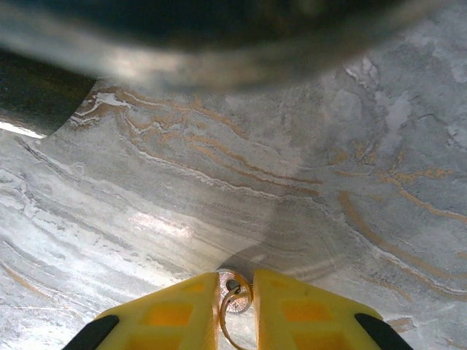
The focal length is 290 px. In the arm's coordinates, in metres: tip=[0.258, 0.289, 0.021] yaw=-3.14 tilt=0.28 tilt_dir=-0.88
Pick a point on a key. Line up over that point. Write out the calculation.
Key: at (235, 294)
Going straight down, the gripper lands at: (240, 274)
Offset right in the image ~ -0.002 m
Offset up in the image ~ -0.008 m
Image right, in the arm's axes = (cos(yaw), sin(yaw)) = (cos(-3.14), sin(-3.14)) = (-1.000, -0.002)
Image up, in the arm's axes = (-sin(yaw), cos(yaw)) = (0.002, -1.000)
Move = offset right * image right + offset up * image up = -0.002 * (-1.000, -0.002) + (-0.008) * (0.002, -1.000) = (0.002, 0.008) m
New position = tip + move = (0.258, 0.289) + (0.002, 0.008) = (0.260, 0.297) m
Distance to move = sqrt(0.002**2 + 0.008**2) = 0.008 m
Lined up before moving (within 0.02 m)? 0.008 < 0.02, so yes
